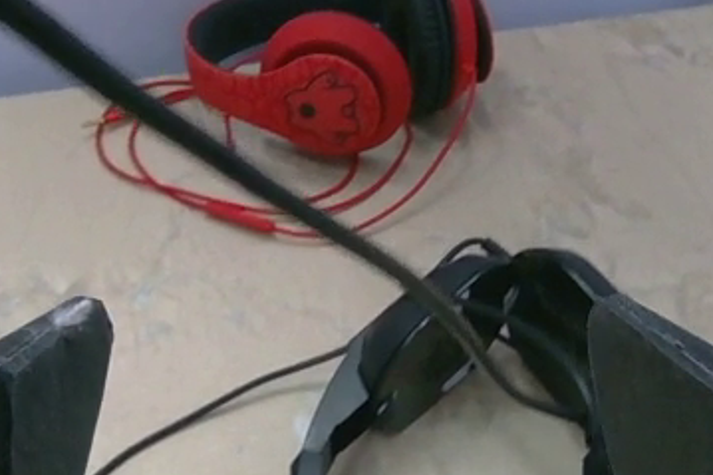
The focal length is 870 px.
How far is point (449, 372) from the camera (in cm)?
37.9
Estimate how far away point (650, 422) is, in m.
0.118
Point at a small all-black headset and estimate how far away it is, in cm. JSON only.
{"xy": [529, 291], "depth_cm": 36.1}
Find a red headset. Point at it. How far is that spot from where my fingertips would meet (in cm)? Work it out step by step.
Where the fingertips would meet: at (346, 313), depth ≈ 15.0 cm
Red headset: at (378, 46), depth ≈ 45.8 cm
Ahead = object depth - fingertip depth = 45.8 - 15.0 = 30.8 cm
Right of the fingertips ≈ 1.3 cm
Down from the fingertips ≈ -11.0 cm
Straight-line distance = sqrt(ahead^2 + right^2 + down^2) = sqrt(30.8^2 + 1.3^2 + (-11.0)^2) = 32.7 cm
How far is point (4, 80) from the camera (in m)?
0.592
